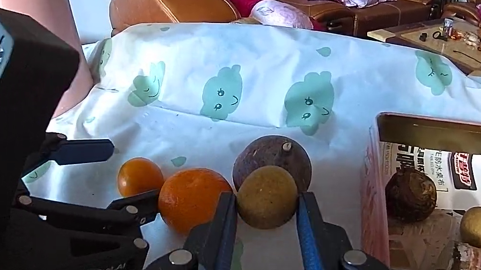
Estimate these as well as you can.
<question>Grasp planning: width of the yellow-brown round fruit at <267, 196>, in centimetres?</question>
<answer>2.4 cm</answer>
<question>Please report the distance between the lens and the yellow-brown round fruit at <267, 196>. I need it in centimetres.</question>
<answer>11.2 cm</answer>
